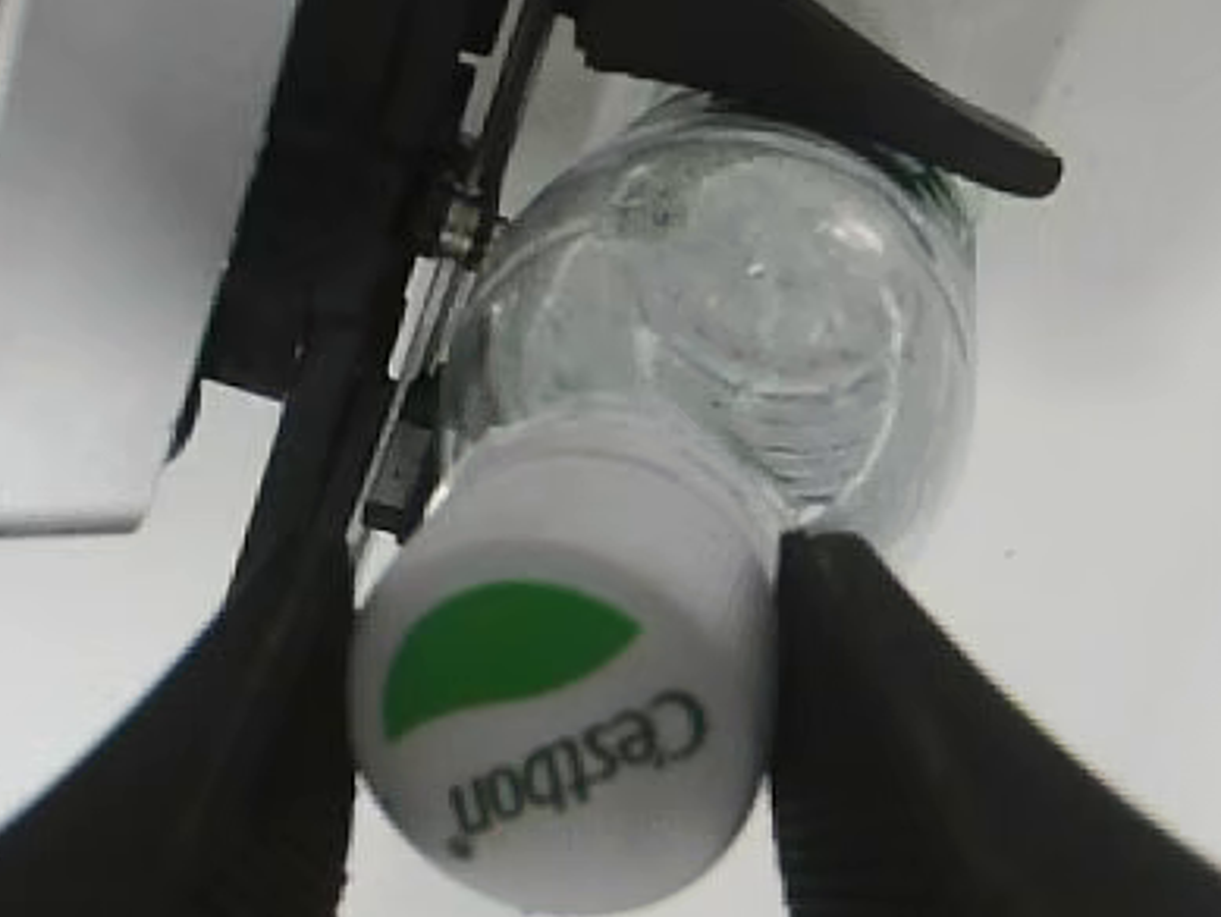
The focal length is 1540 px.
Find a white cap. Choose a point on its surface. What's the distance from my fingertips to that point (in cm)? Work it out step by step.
Where the fingertips would meet: at (571, 649), depth ≈ 12.1 cm
White cap: at (563, 701), depth ≈ 11.2 cm
Forward = object depth − fingertip depth = 11.2 − 12.1 = -0.9 cm
Right of the fingertips ≈ -0.1 cm
Down from the fingertips ≈ 0.2 cm
Straight-line distance = √(forward² + right² + down²) = √((-0.9)² + (-0.1)² + 0.2²) = 0.9 cm
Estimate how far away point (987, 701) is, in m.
0.092
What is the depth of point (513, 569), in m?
0.111
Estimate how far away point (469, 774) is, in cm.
11.5
